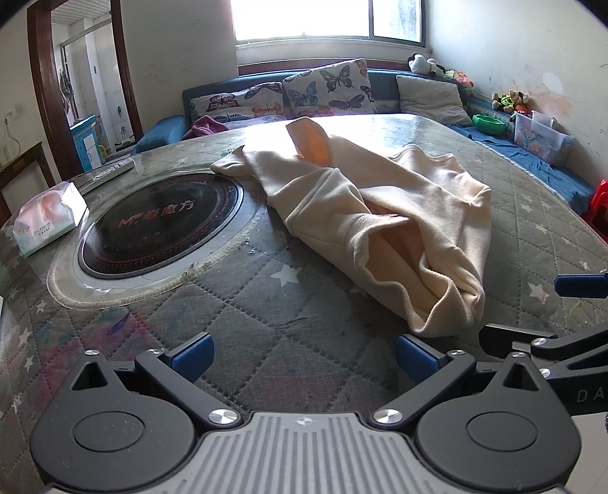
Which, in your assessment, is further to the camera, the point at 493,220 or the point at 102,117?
the point at 102,117

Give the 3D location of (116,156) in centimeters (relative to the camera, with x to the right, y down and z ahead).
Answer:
(-249.2, -145.9, 289.7)

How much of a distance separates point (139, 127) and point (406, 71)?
2.227 metres

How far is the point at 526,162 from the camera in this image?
1.210 m

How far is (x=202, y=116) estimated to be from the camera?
1510mm

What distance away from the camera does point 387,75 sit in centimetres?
169.0

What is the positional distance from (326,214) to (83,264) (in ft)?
0.942

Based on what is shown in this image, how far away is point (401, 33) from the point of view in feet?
6.876

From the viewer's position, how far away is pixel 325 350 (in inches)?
6.78

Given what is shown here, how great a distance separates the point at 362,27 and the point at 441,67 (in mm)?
941

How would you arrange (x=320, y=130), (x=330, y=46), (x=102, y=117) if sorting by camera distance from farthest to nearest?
(x=102, y=117) → (x=330, y=46) → (x=320, y=130)

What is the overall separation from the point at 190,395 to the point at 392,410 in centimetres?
5.3

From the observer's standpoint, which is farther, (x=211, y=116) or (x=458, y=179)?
(x=211, y=116)

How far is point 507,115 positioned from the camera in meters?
1.473

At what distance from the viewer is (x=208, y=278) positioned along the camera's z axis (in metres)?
0.226

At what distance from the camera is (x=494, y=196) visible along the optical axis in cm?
30.9

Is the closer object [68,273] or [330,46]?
[68,273]

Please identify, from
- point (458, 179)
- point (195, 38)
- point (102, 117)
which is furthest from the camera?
point (102, 117)

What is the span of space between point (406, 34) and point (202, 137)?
9.811 feet

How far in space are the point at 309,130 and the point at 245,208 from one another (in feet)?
0.372

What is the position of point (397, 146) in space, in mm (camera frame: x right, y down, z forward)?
(158, -209, 439)

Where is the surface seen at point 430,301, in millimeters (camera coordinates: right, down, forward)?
(82, 22, 172)

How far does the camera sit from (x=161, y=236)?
0.286 meters
